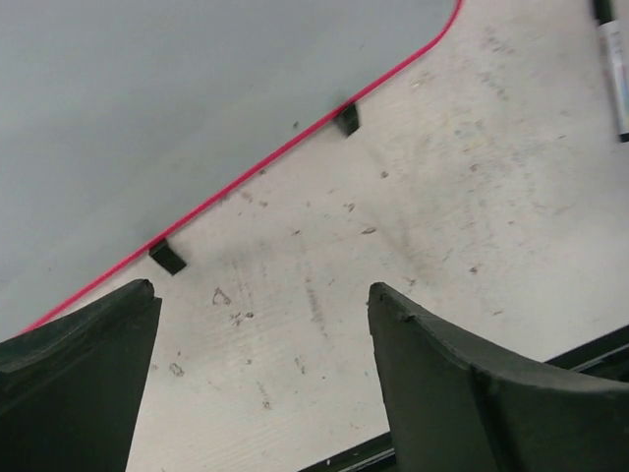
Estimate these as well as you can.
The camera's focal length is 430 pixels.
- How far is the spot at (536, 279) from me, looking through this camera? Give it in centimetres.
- 37.2 cm
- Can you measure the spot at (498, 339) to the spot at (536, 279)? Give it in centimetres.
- 6.0 cm
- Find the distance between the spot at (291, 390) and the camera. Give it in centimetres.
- 31.7 cm
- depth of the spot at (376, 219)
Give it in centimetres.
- 33.1 cm
